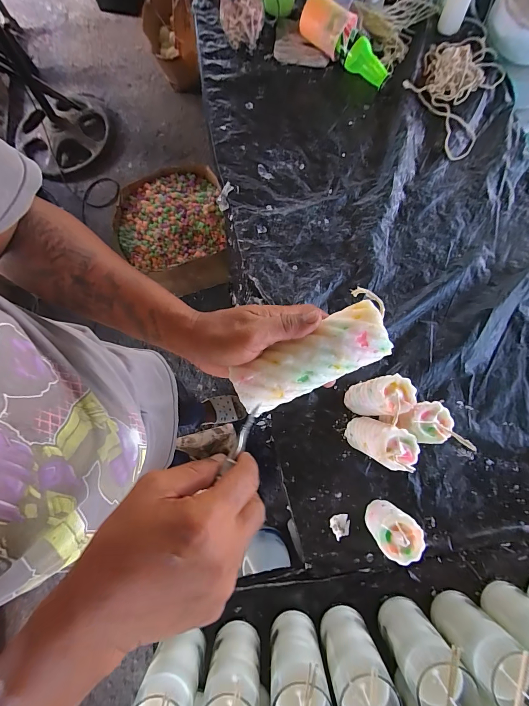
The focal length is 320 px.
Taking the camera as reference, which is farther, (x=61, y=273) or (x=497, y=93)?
(x=497, y=93)

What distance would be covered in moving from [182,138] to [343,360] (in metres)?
1.643

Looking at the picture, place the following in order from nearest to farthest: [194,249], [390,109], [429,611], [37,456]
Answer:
[37,456] → [429,611] → [390,109] → [194,249]

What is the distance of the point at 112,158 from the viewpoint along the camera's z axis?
1.472 meters

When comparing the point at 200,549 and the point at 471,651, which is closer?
the point at 200,549

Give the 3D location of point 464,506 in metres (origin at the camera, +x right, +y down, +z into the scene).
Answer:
(0.313, 0.241, 0.498)

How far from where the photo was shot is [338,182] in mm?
629

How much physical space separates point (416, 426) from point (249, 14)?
0.820 metres

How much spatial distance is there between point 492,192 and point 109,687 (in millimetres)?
1754

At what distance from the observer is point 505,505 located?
0.497 m

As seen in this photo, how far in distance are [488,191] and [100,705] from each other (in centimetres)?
180.6

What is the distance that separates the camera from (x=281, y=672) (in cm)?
36.0

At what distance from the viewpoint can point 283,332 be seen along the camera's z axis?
0.269 metres

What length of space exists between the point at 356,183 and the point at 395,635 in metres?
0.728

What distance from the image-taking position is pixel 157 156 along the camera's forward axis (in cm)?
148.3

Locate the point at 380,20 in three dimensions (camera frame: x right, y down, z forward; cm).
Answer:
(24.5, -70.1, 69.2)

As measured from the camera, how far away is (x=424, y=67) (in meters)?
0.693

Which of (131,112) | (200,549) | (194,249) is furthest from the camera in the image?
(131,112)

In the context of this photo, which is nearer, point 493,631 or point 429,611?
point 493,631

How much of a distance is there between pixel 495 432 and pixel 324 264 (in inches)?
15.82

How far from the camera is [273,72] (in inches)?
27.04

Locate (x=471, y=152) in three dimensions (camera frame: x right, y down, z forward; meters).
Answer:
(0.410, -0.395, 0.645)

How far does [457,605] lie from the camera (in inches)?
17.37
